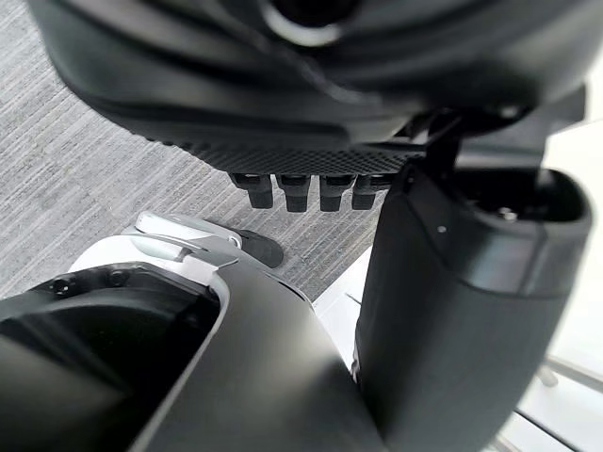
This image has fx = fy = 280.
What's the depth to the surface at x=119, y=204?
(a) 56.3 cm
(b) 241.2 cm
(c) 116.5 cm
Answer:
(a) 56.3 cm
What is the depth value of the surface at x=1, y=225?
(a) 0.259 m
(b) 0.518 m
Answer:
(b) 0.518 m
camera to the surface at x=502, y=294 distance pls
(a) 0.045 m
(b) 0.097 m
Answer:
(a) 0.045 m
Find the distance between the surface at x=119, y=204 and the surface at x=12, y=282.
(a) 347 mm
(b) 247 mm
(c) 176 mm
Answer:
(b) 247 mm
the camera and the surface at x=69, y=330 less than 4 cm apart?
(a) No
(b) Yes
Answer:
(a) No
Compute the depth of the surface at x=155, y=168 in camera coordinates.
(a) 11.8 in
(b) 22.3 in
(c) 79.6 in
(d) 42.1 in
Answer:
(b) 22.3 in
